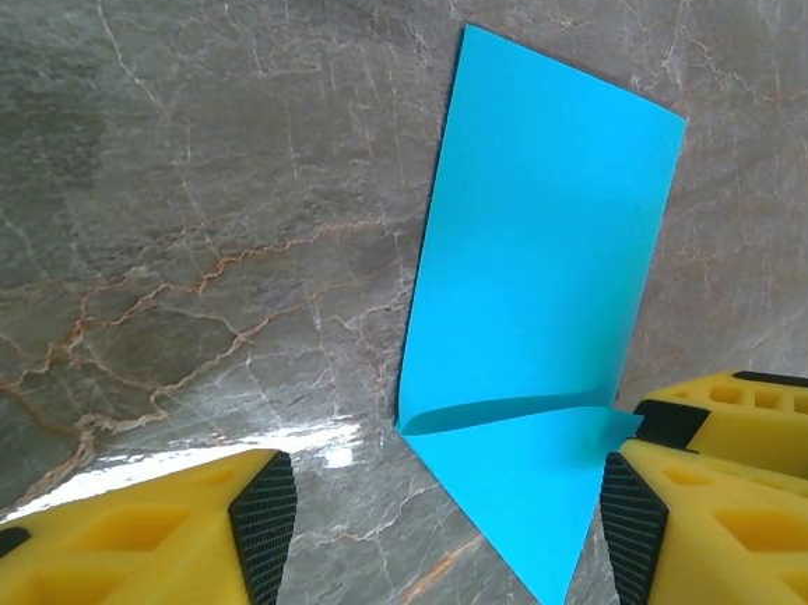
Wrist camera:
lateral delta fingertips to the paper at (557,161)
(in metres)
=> Right 0.030 metres.
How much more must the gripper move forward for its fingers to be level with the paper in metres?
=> 0.085 metres.
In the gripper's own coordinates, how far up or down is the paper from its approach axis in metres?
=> Up 0.032 metres.
